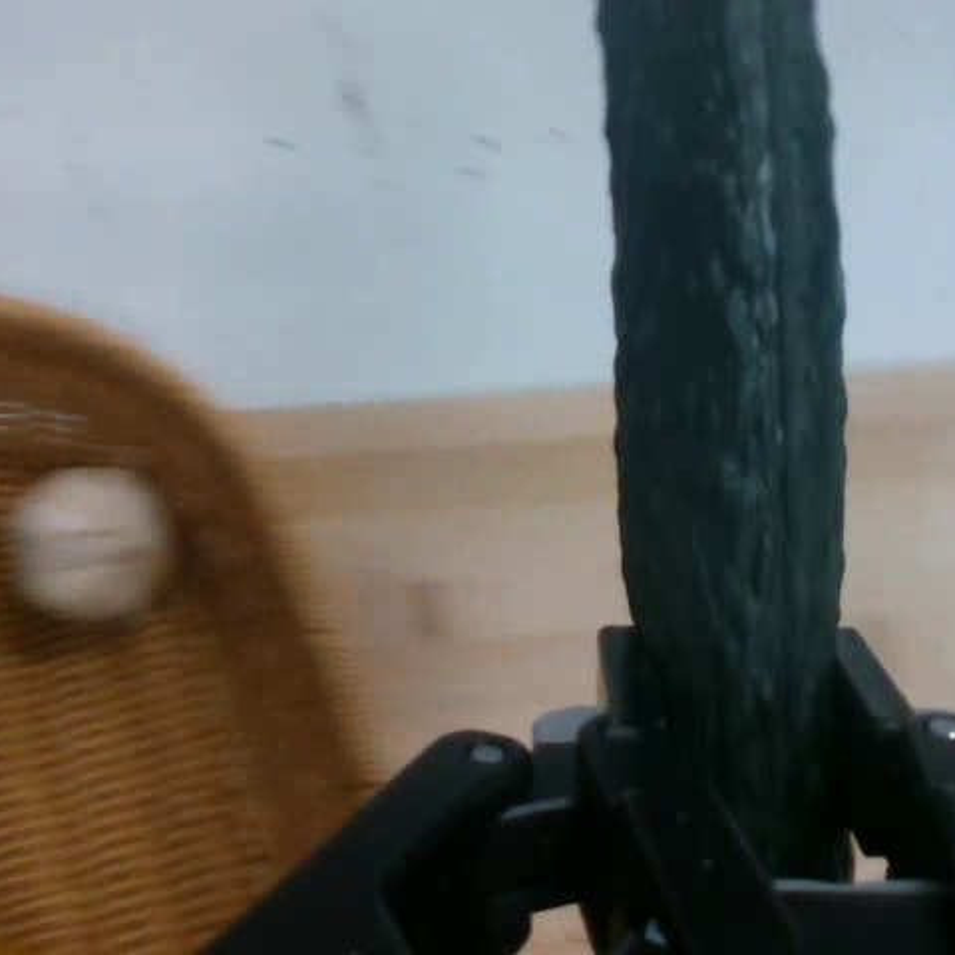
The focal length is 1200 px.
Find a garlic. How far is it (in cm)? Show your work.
Pixel: (92, 546)
Edges: (91, 468), (91, 621)
Apparent size = 621 − 468 = 153 px
True size ≈ 4.8 cm
Distance from the camera = focal length × true size ÷ apparent size = 1200 × 4.8 ÷ 153 = 37.6 cm
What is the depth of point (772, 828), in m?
0.15
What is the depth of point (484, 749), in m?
0.13
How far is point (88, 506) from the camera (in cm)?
37.3
